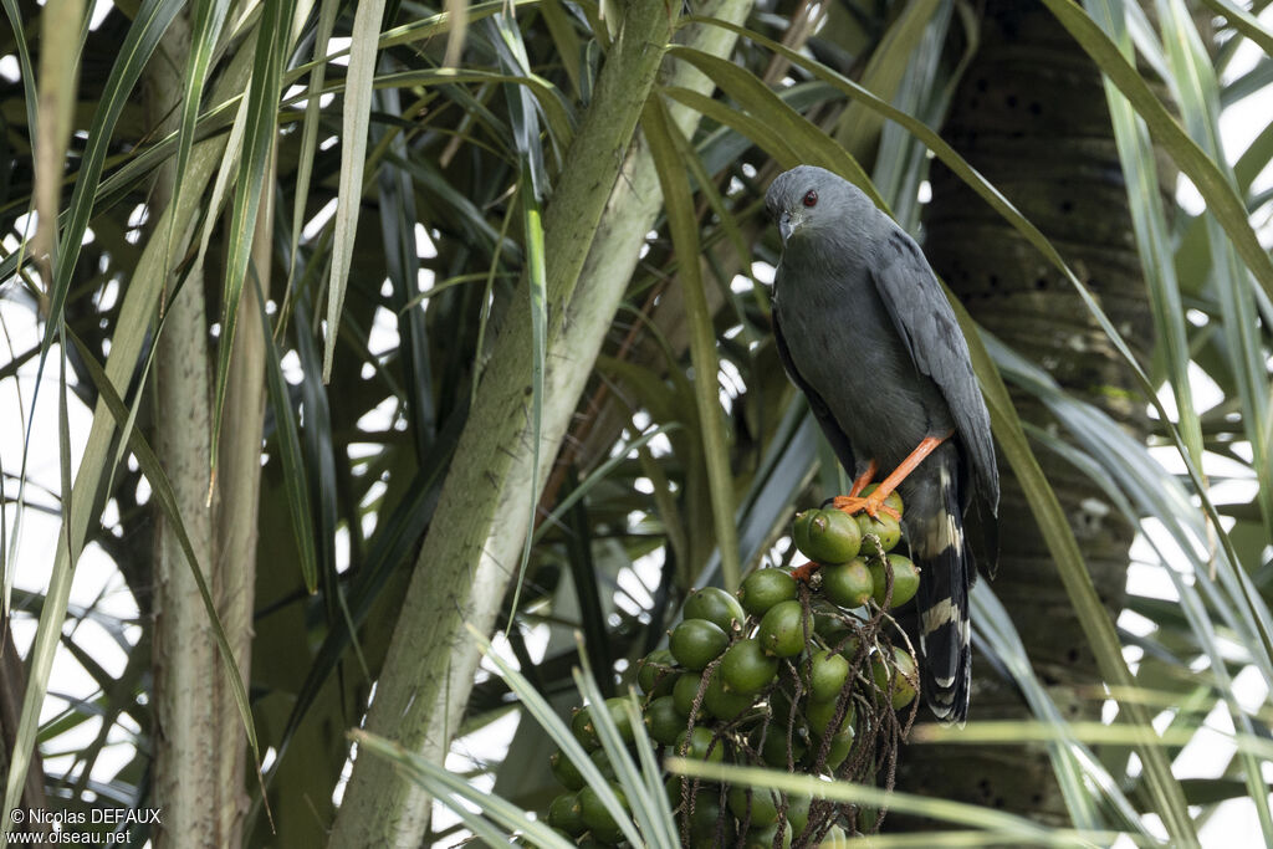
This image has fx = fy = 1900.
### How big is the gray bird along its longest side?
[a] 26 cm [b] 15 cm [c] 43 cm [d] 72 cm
c

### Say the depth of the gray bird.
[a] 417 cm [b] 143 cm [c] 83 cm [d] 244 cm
b

